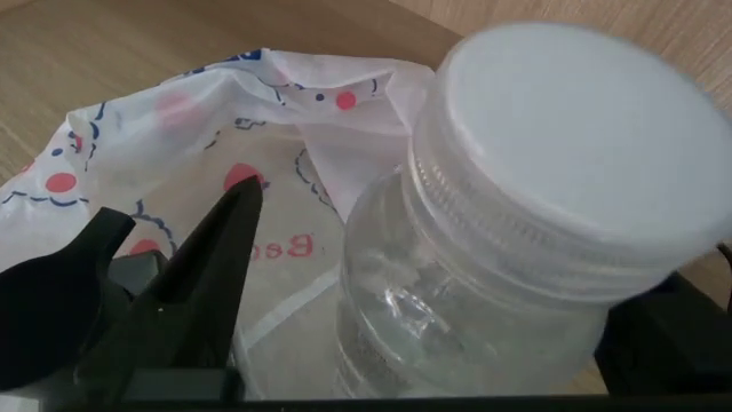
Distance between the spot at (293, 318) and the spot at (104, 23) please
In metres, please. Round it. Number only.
0.33
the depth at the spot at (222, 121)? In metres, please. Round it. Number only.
0.22
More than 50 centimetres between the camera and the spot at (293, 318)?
No.
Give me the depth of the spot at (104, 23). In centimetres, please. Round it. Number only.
34
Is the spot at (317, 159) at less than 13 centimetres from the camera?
No.
